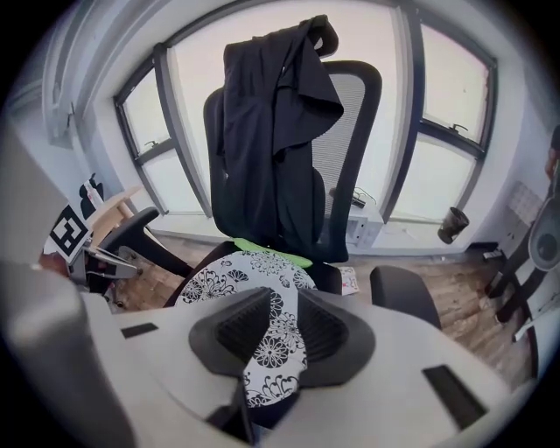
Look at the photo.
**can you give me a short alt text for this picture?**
a fisheye view of a dark garment draped over the back of a mesh office chair near some bright windows.

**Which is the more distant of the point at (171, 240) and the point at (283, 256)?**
the point at (171, 240)

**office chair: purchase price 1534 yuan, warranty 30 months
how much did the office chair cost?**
the office chair cost 1534 yuan.

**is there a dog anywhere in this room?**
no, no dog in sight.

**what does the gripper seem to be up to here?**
it looks like it's approaching the office chair, maybe to pick up or place the clothing on it.

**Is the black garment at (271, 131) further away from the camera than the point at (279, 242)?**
no

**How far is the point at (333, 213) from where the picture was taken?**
0.289 meters

